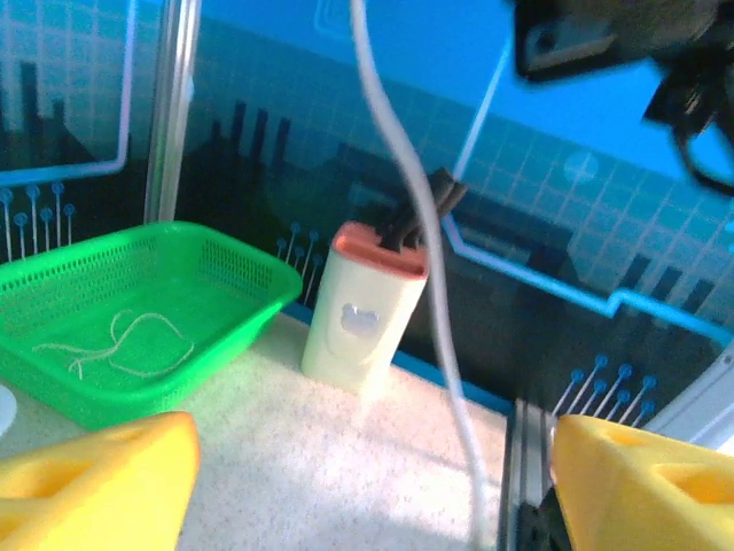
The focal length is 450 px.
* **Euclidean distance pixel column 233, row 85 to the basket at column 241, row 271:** 30.7 cm.
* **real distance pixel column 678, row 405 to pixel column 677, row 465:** 38.7 cm.
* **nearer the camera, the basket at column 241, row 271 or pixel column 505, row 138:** Pixel column 505, row 138.
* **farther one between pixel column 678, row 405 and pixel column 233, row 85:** Pixel column 233, row 85.
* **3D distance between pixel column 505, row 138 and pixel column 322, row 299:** 33.8 cm.
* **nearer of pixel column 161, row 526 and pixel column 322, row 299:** Pixel column 161, row 526.
